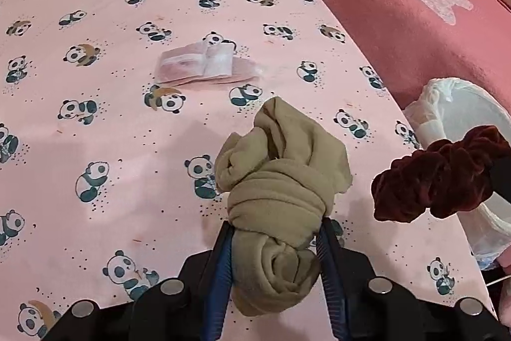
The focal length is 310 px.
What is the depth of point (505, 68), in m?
0.438
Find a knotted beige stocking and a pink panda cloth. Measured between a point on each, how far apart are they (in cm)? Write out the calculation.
Knotted beige stocking: at (279, 193), depth ~ 11.1 cm
Pink panda cloth: at (22, 103), depth ~ 19.1 cm
Offset in the image plane ~ 22.4 cm
Depth offset = 19.1 - 11.1 = 8.0 cm
Total distance = sqrt(offset in the image plane**2 + depth offset**2) = sqrt(22.4**2 + 8.0**2) = 23.8 cm
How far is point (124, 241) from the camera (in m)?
0.173
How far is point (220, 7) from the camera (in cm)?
32.3
